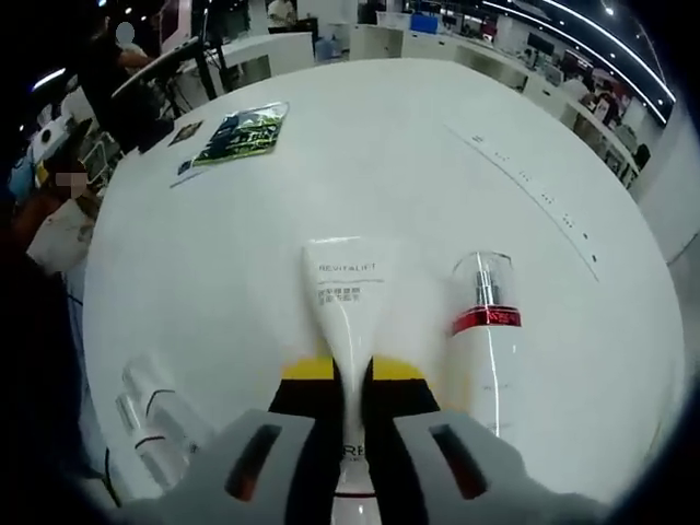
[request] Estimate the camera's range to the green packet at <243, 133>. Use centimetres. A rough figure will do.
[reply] roughly 26 centimetres
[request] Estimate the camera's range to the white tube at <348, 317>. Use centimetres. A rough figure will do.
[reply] roughly 11 centimetres
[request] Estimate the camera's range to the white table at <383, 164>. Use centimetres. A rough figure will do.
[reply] roughly 22 centimetres
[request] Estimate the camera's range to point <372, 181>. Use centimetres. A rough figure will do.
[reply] roughly 21 centimetres
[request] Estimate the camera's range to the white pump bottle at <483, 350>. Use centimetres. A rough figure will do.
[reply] roughly 10 centimetres
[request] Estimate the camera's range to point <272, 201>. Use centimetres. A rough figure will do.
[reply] roughly 20 centimetres
